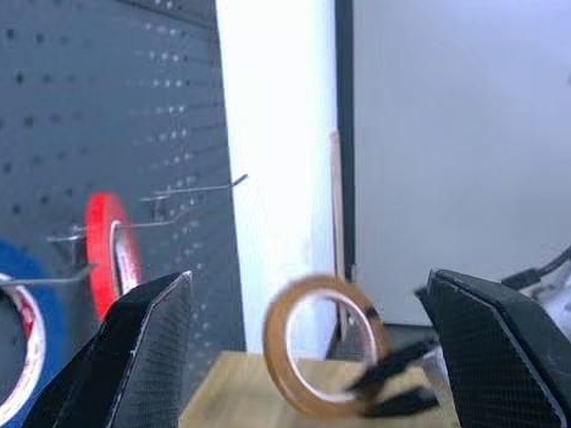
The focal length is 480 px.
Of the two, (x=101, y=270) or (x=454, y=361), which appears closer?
(x=454, y=361)

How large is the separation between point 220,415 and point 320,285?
19.8 cm

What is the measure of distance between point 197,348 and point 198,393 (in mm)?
49

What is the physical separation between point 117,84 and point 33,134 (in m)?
0.11

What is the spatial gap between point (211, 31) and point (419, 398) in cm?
45.5

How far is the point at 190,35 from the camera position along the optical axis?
51.6 centimetres

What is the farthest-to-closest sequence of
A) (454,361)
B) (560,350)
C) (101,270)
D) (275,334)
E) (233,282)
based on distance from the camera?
1. (233,282)
2. (275,334)
3. (101,270)
4. (454,361)
5. (560,350)

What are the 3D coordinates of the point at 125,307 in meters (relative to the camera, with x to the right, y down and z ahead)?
(-0.027, 0.016, 0.078)

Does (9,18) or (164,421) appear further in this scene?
(9,18)

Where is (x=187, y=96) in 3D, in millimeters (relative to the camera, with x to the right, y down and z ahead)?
(-103, -122, 508)

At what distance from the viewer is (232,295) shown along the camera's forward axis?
64.0 centimetres

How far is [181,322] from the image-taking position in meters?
0.10

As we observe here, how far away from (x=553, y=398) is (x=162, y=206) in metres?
0.42

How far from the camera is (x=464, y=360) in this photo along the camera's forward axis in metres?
0.09

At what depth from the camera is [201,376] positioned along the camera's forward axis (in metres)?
0.53

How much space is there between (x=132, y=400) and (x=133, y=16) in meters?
0.40

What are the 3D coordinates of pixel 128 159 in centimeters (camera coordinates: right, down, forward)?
(-12.9, -4.5, 39.4)

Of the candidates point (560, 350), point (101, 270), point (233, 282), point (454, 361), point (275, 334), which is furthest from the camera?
point (233, 282)

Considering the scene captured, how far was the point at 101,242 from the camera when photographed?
0.26 m

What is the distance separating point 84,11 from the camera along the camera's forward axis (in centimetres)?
33.8

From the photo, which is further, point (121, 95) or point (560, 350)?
point (121, 95)

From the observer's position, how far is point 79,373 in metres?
0.07

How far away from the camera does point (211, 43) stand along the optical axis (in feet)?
1.88
